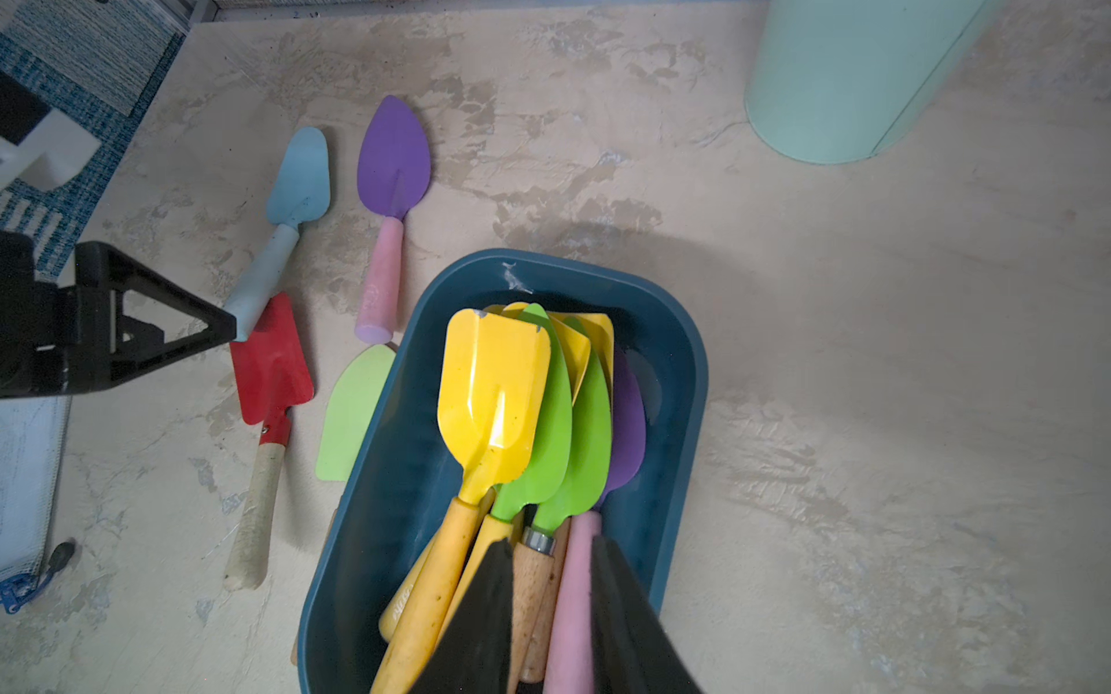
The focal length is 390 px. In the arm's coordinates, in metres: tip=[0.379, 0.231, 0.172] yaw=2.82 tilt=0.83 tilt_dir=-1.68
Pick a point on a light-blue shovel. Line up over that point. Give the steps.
Light-blue shovel: pixel (298, 200)
Going straight down, the gripper lands at: (606, 522)
Gap right in the image ≈ -0.269 m
Gap up in the image ≈ 0.251 m
Image right, in the arm's axes = (cos(yaw), sin(yaw)) = (cos(2.82), sin(2.82)) = (-0.949, 0.316)
Image up, in the arm's axes = (-sin(yaw), cos(yaw)) = (-0.316, -0.949)
Move = gap right × image right + gap up × image up = -0.269 × (-0.949, 0.316) + 0.251 × (-0.316, -0.949) = (0.176, -0.323) m
Goal = tip + move = (0.379, 0.231) + (0.176, -0.323) = (0.555, -0.092) m
Distance to move = √(0.176² + (-0.323)²) = 0.368 m
Already lined up (within 0.02 m)? 0.368 ≥ 0.02, so no
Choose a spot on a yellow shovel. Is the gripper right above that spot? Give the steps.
Yellow shovel: pixel (495, 350)
Going straight down, the gripper lands at: (606, 522)
Gap right in the image ≈ -0.052 m
Gap up in the image ≈ 0.085 m
Image right, in the arm's axes = (cos(yaw), sin(yaw)) = (cos(2.82), sin(2.82)) = (-0.949, 0.316)
Image up, in the arm's axes = (-sin(yaw), cos(yaw)) = (-0.316, -0.949)
Move = gap right × image right + gap up × image up = -0.052 × (-0.949, 0.316) + 0.085 × (-0.316, -0.949) = (0.022, -0.097) m
Goal = tip + move = (0.379, 0.231) + (0.022, -0.097) = (0.401, 0.134) m
Distance to move = √(0.022² + (-0.097)²) = 0.099 m
Lined up (within 0.02 m)? 0.099 ≥ 0.02, so no
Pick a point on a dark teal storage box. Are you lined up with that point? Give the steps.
Dark teal storage box: pixel (407, 475)
Going straight down, the gripper lands at: (606, 522)
Gap right in the image ≈ -0.122 m
Gap up in the image ≈ 0.025 m
Image right, in the arm's axes = (cos(yaw), sin(yaw)) = (cos(2.82), sin(2.82)) = (-0.949, 0.316)
Image up, in the arm's axes = (-sin(yaw), cos(yaw)) = (-0.316, -0.949)
Move = gap right × image right + gap up × image up = -0.122 × (-0.949, 0.316) + 0.025 × (-0.316, -0.949) = (0.108, -0.062) m
Goal = tip + move = (0.379, 0.231) + (0.108, -0.062) = (0.487, 0.169) m
Distance to move = √(0.108² + (-0.062)²) = 0.125 m
Lined up (within 0.02 m)? 0.125 ≥ 0.02, so no
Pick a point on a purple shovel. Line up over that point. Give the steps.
Purple shovel: pixel (395, 157)
Going straight down, the gripper lands at: (606, 522)
Gap right in the image ≈ -0.173 m
Gap up in the image ≈ 0.278 m
Image right, in the arm's axes = (cos(yaw), sin(yaw)) = (cos(2.82), sin(2.82)) = (-0.949, 0.316)
Image up, in the arm's axes = (-sin(yaw), cos(yaw)) = (-0.316, -0.949)
Move = gap right × image right + gap up × image up = -0.173 × (-0.949, 0.316) + 0.278 × (-0.316, -0.949) = (0.076, -0.318) m
Goal = tip + move = (0.379, 0.231) + (0.076, -0.318) = (0.455, -0.087) m
Distance to move = √(0.076² + (-0.318)²) = 0.327 m
Already lined up (within 0.02 m)? 0.327 ≥ 0.02, so no
